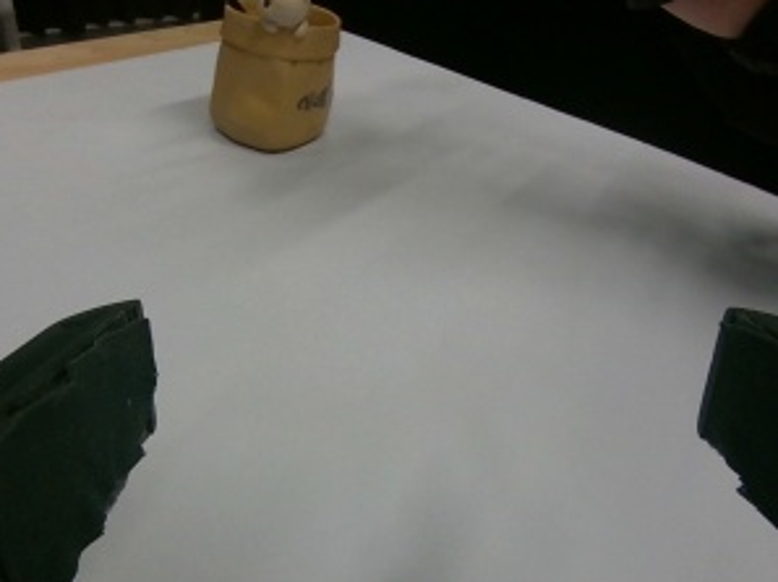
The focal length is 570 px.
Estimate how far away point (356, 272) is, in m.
0.29
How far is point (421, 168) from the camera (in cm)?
39.9
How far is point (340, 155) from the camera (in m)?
0.39
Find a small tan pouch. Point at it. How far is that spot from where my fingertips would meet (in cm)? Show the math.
Where the fingertips would meet: at (421, 343), depth ≈ 11.4 cm
Small tan pouch: at (275, 66), depth ≈ 34.2 cm
Forward = object depth − fingertip depth = 34.2 − 11.4 = 22.8 cm
Right of the fingertips ≈ -6.9 cm
Down from the fingertips ≈ -15.2 cm
Distance = √(forward² + right² + down²) = √(22.8² + (-6.9)² + (-15.2)²) = 28.3 cm
